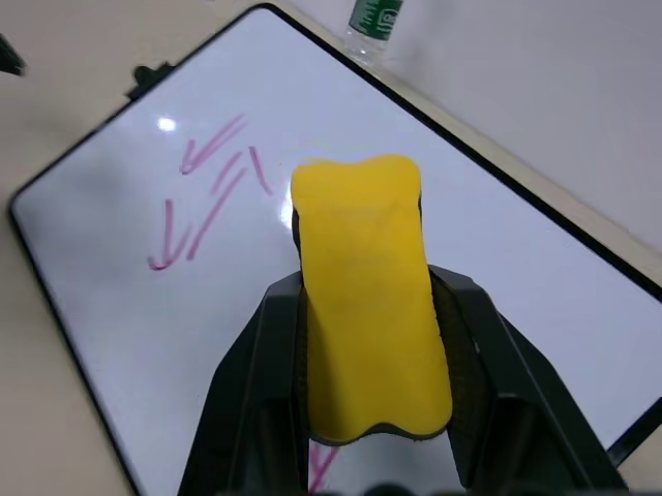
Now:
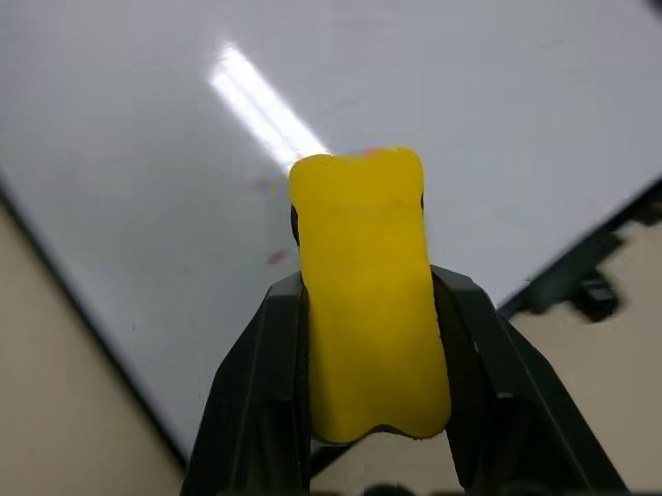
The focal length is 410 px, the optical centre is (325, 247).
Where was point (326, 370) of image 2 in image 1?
moved
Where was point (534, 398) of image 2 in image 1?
on the gripper
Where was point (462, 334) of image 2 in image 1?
on the gripper
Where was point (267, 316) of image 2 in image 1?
on the gripper
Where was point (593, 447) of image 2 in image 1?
on the gripper
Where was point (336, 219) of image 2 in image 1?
moved
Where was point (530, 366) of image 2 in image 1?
on the gripper
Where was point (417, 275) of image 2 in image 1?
moved
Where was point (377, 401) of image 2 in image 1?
moved
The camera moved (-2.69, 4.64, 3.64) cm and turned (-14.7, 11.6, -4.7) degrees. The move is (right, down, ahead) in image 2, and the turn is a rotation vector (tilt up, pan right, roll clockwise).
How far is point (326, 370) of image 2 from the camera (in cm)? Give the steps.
Match in image 1: it moved, so can't triangulate
Depth by eye ≈ 7.9 cm
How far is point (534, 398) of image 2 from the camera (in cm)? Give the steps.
Match in image 1: it moves with the camera, so can't triangulate
Depth by eye ≈ 6.1 cm
